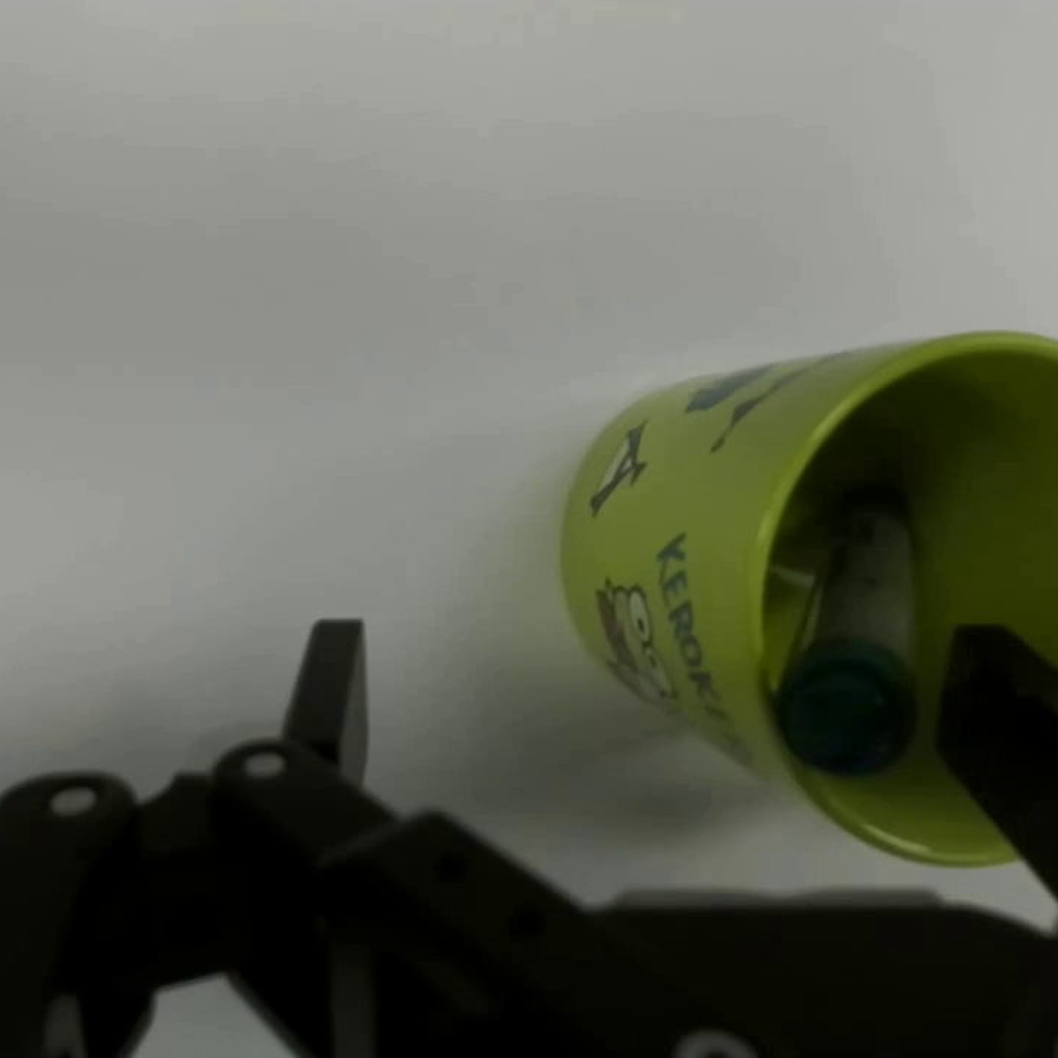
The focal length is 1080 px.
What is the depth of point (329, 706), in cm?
13.0
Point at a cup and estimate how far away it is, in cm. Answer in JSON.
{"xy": [985, 420], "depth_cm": 18.9}
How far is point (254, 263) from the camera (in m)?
0.227
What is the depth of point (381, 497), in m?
0.237
